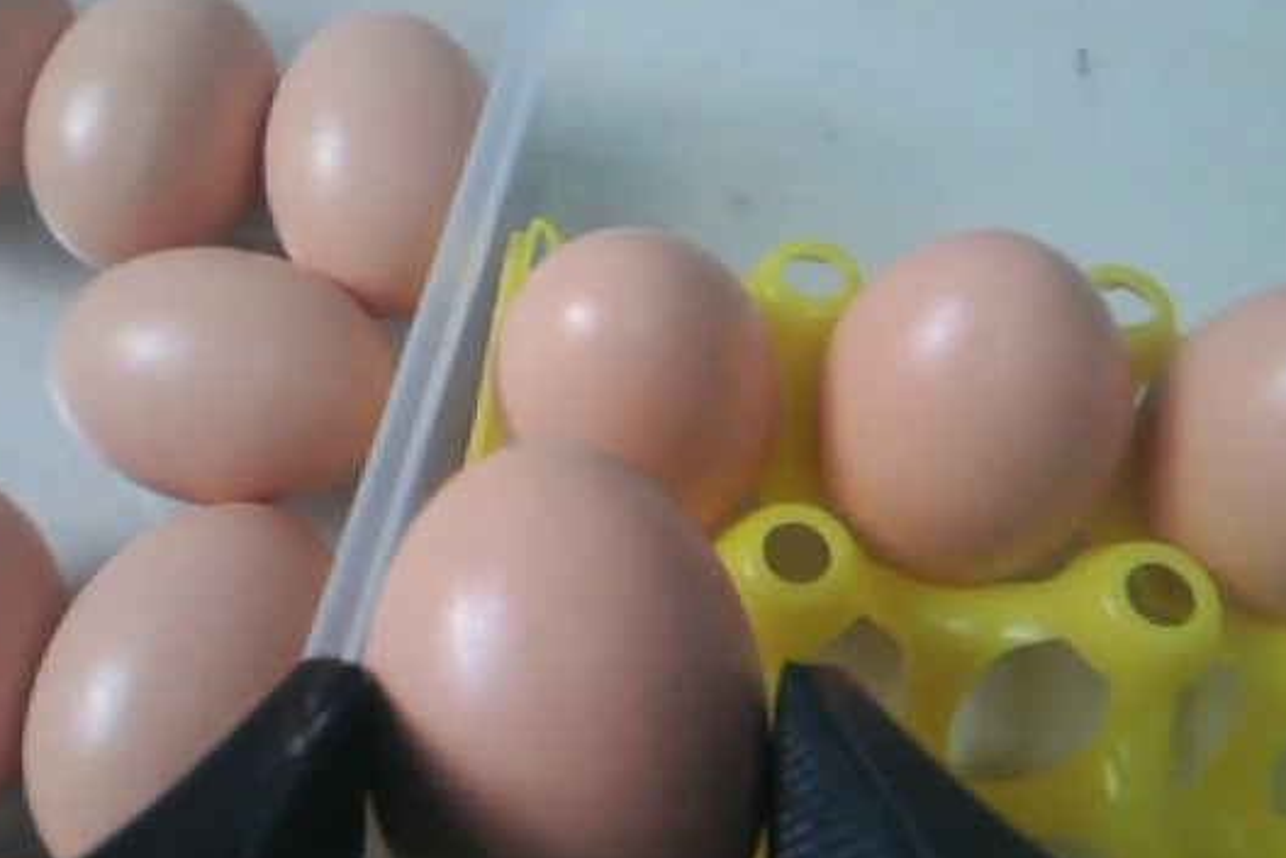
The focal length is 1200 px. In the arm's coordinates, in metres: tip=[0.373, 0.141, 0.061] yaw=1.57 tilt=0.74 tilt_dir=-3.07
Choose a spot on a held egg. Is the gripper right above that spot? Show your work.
Held egg: at (563, 600)
Going straight down, the gripper lands at: (576, 744)
Error right in the picture ≈ -0.001 m
Error up in the picture ≈ 0.010 m
Picture right, in the arm's axes = (cos(yaw), sin(yaw)) = (cos(1.57), sin(1.57)) = (0.001, 1.000)
Picture up, in the arm's axes = (-sin(yaw), cos(yaw)) = (-1.000, 0.001)
Move = error right × picture right + error up × picture up = -0.001 × (0.001, 1.000) + 0.010 × (-1.000, 0.001) = (-0.010, -0.001) m
Goal = tip + move = (0.373, 0.141) + (-0.010, -0.001) = (0.363, 0.140) m
Length of the move = √((-0.010)² + (-0.001)²) = 0.010 m
Lined up (within 0.02 m)? 0.010 < 0.02, so yes
